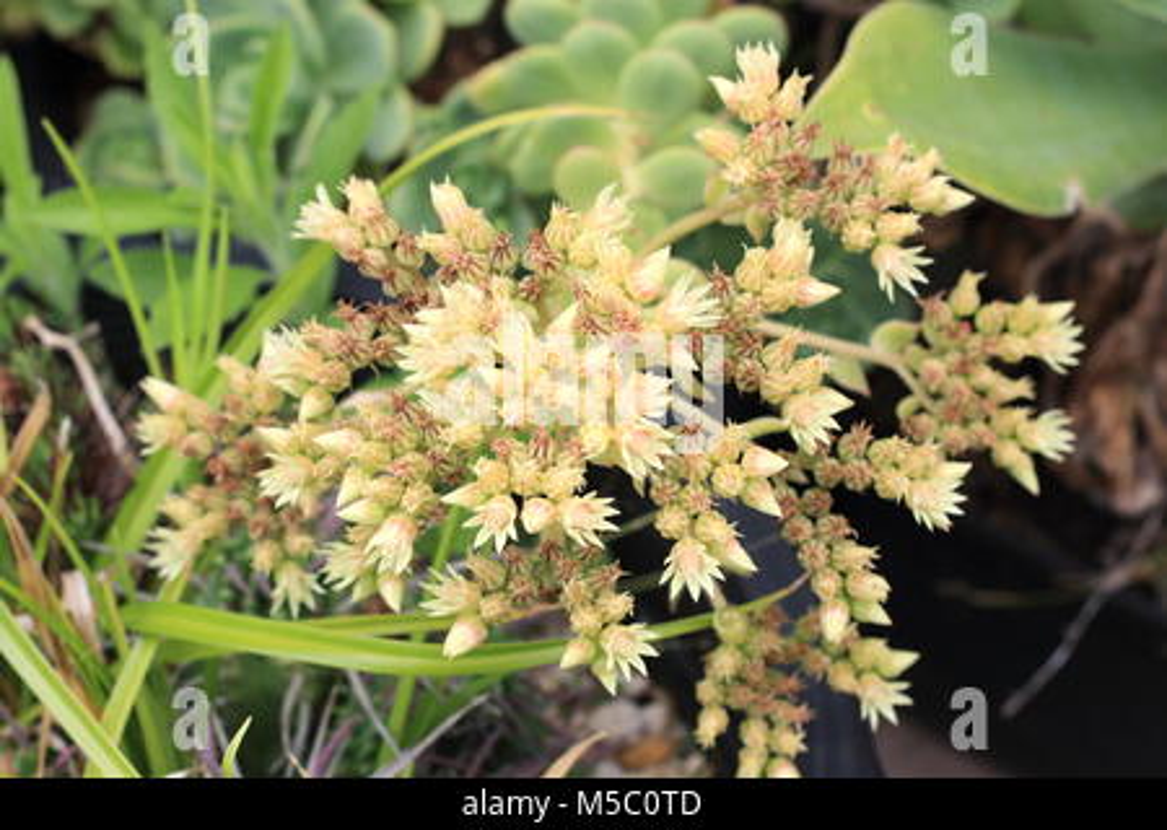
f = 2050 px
- depth at the cluster of buds seen at (x=828, y=185) (inches): 11.9
- the green leaf seen at (x=330, y=644) camera range (inches): 11.9
- depth at point (x=551, y=278) (inches): 11.3
- range the green leaf seen at (x=330, y=644) to the cluster of buds seen at (x=828, y=185) (inches): 3.9
- point (x=551, y=421) depth (inches): 10.7
- point (x=711, y=460) depth estimate (inches): 11.1
- point (x=719, y=322) range from camera (inches): 11.4
- point (x=551, y=421) → point (x=719, y=322) length (inches): 1.3
